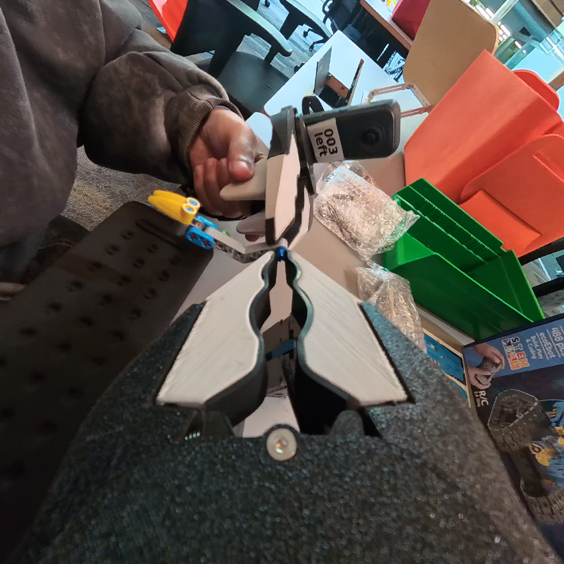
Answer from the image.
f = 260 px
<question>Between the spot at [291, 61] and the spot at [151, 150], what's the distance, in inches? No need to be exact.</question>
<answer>128</answer>
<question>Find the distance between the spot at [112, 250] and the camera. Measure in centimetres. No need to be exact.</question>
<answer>23</answer>
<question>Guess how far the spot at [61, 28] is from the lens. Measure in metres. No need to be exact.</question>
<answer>0.21</answer>
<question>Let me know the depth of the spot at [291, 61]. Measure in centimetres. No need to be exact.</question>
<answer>268</answer>
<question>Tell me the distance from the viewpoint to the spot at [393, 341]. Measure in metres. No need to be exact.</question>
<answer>0.08</answer>
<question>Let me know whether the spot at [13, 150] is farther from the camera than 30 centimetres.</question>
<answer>No</answer>
